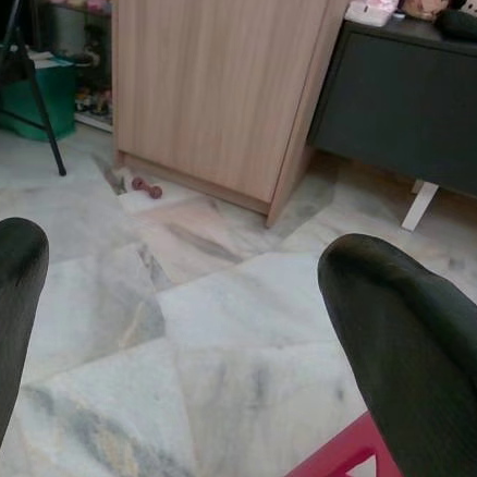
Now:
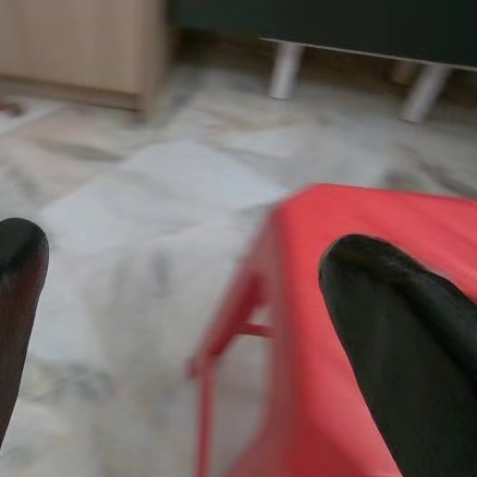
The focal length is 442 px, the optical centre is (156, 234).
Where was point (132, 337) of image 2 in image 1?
[221, 442]
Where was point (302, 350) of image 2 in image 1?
out of view
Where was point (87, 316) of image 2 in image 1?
[183, 409]
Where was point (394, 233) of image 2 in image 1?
out of view
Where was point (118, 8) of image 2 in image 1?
[270, 129]
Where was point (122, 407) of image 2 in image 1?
out of view
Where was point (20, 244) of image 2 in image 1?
on the gripper
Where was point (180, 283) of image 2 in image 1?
[276, 401]
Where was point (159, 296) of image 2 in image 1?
[254, 409]
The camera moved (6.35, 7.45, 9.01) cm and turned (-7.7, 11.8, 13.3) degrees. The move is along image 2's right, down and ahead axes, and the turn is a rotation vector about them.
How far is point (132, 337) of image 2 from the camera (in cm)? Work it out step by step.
Same point in image 1: (221, 442)
Lens distortion: small
Corrected for the turn = (221, 442) rotated by (7.7, -11.8, -13.3) degrees = (166, 362)
Parallax in x = 166 − 132 = 34 px
Pixels from centre = 166 − 156 = 10 px
Depth = (focal length × move right − pixels from centre × move ahead) / parallax = (442 × 6.35 − 10 × 9.01) / 34 = (2806.7 − 90.1) / 34 = 2716.6 / 34 = 79.9 cm
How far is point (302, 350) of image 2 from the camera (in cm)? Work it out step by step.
Same point in image 1: out of view, so can't triangulate
Depth by eye ≈ 29.2 cm
